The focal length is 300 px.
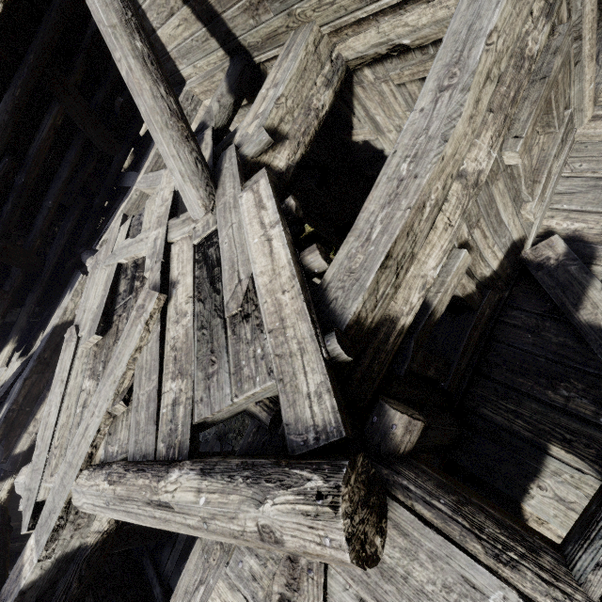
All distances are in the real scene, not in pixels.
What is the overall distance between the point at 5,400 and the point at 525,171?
10643 millimetres

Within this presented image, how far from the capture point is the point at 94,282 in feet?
16.0

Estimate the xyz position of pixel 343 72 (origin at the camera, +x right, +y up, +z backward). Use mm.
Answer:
(621, 3310, -4367)

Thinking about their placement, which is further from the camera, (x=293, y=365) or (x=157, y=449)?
(x=157, y=449)

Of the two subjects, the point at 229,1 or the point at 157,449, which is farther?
the point at 229,1

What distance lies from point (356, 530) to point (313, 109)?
15.3 ft

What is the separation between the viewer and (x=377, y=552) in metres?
1.34

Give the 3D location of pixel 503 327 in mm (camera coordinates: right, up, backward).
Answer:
(2791, -369, -4145)

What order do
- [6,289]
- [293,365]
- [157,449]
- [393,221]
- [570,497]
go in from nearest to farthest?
[293,365], [393,221], [157,449], [570,497], [6,289]

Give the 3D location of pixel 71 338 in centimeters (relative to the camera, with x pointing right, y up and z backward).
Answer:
(-332, -54, -435)

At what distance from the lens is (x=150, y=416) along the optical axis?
2.54m

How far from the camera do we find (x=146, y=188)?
587 centimetres

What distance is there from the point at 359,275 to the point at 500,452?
327cm

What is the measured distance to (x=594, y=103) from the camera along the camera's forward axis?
4.17 m

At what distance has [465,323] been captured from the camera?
144 inches

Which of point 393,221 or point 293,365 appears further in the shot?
point 393,221

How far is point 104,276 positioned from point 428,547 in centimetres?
500

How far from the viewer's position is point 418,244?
2354mm

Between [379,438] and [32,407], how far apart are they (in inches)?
309

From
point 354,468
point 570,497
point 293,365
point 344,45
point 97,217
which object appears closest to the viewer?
point 354,468

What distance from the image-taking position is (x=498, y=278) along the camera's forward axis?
3883mm

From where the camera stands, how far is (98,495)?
7.88 feet

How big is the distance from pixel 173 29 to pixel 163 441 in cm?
681
